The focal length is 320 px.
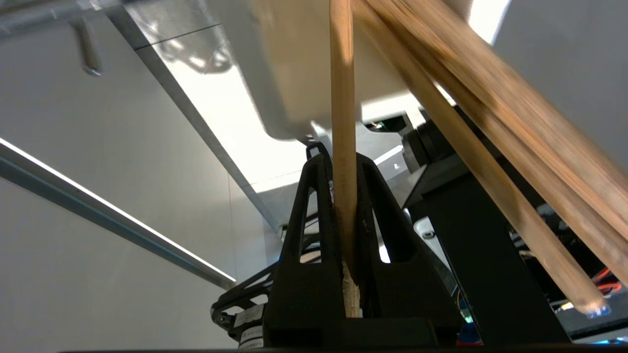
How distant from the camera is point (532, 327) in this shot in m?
0.19

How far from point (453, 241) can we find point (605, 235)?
0.598 feet

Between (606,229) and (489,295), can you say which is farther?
(489,295)

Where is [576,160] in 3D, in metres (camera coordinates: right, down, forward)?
(0.070, -0.005, 0.083)

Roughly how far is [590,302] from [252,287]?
15.32 inches

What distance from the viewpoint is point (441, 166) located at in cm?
32.0

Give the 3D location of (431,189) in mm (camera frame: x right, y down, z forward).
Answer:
(115, 8, 307)

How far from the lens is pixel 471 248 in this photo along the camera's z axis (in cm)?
24.6

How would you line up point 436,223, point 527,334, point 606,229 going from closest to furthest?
point 606,229 < point 527,334 < point 436,223

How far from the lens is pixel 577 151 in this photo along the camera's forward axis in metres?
0.08

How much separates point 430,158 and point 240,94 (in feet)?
2.28

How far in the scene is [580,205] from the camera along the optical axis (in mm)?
88

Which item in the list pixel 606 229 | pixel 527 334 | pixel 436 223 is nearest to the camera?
pixel 606 229

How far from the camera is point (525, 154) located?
3.84 inches

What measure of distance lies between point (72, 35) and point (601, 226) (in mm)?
587

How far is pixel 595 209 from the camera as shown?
0.276 feet

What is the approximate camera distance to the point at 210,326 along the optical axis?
579 mm

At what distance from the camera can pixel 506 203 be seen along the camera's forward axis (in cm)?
9.9

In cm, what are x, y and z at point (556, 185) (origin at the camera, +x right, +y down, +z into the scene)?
(7.2, 0.1, 9.2)

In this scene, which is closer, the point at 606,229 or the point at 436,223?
the point at 606,229

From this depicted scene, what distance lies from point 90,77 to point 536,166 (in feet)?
1.80

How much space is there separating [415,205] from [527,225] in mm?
218
